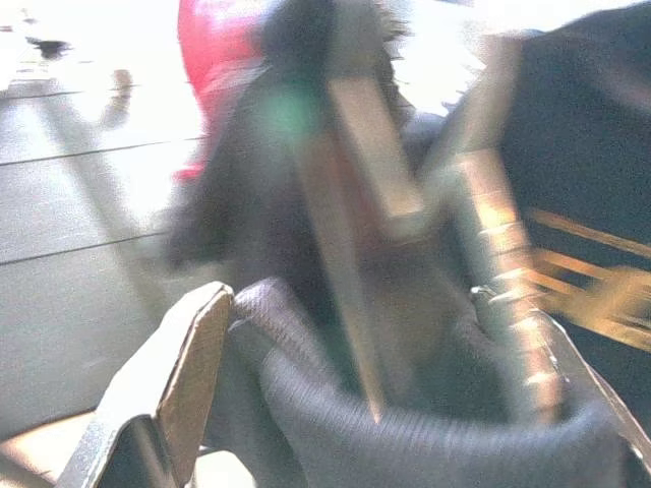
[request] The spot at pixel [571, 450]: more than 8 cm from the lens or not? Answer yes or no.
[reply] No
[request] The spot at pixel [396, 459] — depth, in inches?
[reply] Depth: 2.7 in.
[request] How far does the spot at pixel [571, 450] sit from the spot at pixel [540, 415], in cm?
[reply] That's roughly 0.9 cm.
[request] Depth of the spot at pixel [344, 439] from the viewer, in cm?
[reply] The spot at pixel [344, 439] sits about 7.5 cm away.
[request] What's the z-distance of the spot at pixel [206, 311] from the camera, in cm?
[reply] Close to 9.0 cm.
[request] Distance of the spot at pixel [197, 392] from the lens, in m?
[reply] Maybe 0.081 m.
